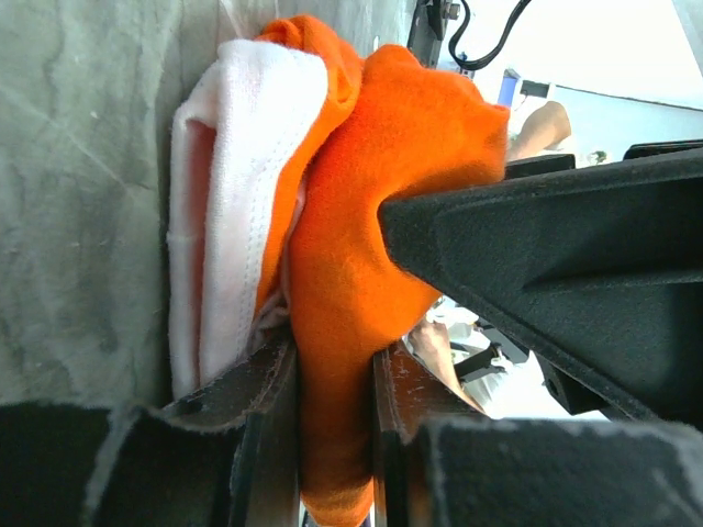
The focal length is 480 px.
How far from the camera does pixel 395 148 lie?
0.331 ft

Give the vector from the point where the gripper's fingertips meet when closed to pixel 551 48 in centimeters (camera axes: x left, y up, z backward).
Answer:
(-92.0, 99.9, -198.7)

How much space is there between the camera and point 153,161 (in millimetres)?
78

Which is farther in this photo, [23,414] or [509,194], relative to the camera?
[509,194]

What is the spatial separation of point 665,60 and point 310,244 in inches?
100.64

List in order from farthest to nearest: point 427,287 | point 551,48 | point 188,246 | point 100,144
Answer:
point 551,48 > point 427,287 > point 188,246 > point 100,144

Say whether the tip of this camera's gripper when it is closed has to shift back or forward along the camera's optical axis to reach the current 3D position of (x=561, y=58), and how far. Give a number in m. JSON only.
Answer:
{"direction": "forward", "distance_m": 2.041}

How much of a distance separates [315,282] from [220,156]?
3.6cm

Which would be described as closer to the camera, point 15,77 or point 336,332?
point 15,77

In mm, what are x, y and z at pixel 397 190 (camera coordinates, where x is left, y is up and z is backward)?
(-10, 16, -103)

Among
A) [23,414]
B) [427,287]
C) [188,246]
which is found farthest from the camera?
[427,287]

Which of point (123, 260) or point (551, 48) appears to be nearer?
point (123, 260)

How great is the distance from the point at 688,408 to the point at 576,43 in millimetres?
2399

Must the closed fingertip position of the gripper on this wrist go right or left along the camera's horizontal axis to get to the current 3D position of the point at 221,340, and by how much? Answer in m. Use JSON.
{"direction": "left", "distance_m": 0.023}

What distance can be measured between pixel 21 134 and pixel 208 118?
3.1cm

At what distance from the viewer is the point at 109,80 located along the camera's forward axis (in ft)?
0.21

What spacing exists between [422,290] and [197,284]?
52mm

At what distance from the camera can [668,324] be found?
103 mm

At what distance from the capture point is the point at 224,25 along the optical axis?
0.09 m

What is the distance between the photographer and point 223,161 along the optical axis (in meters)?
0.08

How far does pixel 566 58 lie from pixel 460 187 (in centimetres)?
248.1

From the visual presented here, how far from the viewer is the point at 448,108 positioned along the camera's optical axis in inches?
4.05

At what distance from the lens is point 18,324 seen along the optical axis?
6.0cm

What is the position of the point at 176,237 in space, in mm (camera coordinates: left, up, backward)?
(32, 5, -87)

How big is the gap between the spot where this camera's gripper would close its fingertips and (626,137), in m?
2.66

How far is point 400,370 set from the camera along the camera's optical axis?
9.6 cm

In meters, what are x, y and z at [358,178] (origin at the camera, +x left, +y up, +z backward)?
(-0.002, 0.018, -0.101)
